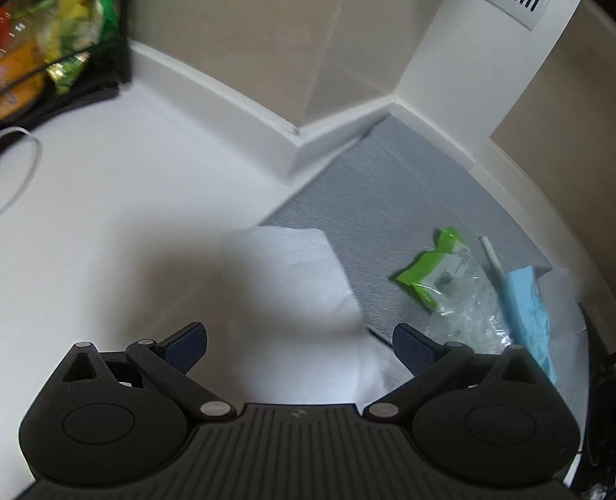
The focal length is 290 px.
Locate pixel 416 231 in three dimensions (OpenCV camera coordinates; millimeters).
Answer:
(117, -26, 280)

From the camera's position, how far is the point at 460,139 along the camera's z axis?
345mm

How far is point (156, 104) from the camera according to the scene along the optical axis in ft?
0.97

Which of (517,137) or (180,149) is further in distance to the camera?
(517,137)

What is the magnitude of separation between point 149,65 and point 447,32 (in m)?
0.39

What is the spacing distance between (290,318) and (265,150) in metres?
0.16

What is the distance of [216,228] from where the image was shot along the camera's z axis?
230mm

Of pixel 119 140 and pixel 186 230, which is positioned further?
pixel 119 140

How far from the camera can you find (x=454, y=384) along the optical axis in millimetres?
75

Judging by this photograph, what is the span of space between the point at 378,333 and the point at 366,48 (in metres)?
0.25

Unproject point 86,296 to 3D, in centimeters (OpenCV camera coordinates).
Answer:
(-16.4, 3.0, 17.1)

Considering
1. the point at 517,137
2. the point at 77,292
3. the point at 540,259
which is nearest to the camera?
the point at 77,292

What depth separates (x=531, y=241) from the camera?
1.155ft

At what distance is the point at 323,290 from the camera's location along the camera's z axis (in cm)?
21.7

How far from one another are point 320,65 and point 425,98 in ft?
0.77

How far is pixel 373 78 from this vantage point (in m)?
0.26

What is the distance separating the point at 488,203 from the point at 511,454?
0.40 m

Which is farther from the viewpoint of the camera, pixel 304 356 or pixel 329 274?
pixel 329 274

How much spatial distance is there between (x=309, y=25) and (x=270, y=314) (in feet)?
0.71

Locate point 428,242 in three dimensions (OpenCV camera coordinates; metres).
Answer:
(0.130, -0.015, 0.278)

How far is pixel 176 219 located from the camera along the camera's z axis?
22.5 centimetres

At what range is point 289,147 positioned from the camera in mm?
242

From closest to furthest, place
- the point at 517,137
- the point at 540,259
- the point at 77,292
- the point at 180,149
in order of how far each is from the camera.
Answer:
the point at 77,292 → the point at 180,149 → the point at 540,259 → the point at 517,137
